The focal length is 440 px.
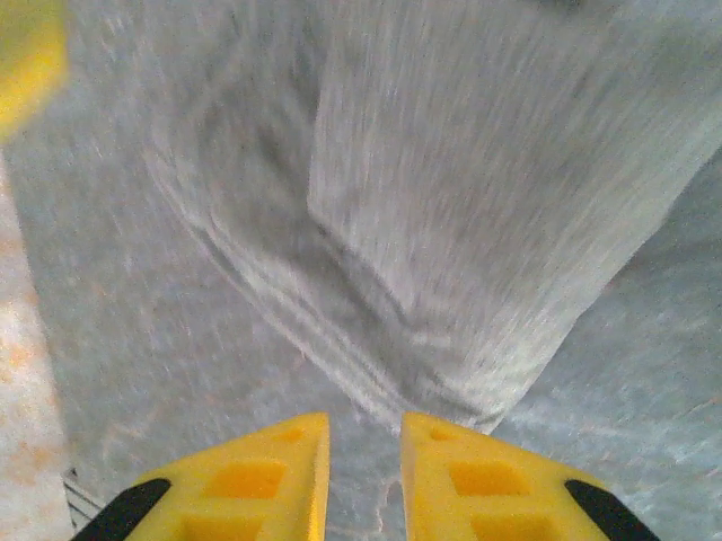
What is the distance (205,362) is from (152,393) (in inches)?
4.12

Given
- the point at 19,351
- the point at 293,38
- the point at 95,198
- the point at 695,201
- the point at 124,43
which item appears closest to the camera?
the point at 695,201

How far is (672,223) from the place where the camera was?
158 millimetres

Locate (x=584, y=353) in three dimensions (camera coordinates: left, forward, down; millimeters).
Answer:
(-92, 184, 36)

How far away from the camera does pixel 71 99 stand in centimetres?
39.1

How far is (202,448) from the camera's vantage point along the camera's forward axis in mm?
377

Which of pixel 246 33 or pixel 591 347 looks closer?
pixel 591 347

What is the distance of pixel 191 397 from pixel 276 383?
0.12m

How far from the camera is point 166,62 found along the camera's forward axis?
0.30 m

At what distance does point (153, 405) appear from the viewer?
1.351ft

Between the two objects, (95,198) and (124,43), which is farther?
(95,198)

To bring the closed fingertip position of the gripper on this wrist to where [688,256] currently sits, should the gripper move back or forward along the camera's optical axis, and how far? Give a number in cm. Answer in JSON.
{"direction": "forward", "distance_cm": 6.4}

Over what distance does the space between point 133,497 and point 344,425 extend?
0.23 metres

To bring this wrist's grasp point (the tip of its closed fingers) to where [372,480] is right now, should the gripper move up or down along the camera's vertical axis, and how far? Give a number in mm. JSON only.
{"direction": "down", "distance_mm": 96}

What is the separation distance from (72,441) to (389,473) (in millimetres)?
502

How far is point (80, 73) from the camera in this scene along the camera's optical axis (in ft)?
1.23

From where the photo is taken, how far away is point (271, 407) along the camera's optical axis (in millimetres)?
311

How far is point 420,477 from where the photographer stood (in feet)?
0.22

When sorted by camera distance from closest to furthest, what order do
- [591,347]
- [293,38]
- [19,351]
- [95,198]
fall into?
[591,347]
[293,38]
[95,198]
[19,351]

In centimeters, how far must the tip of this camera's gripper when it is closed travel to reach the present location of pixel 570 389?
13.2

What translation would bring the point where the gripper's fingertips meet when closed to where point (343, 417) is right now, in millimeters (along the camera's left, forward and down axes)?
(14, 178, 58)

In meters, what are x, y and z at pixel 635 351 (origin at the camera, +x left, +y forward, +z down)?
(-0.107, 0.173, 0.033)

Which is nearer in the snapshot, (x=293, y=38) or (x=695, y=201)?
(x=695, y=201)

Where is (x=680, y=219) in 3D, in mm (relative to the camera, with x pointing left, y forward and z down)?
(-113, 156, -17)

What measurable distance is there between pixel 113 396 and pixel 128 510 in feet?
1.58

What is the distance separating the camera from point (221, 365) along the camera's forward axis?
336 millimetres
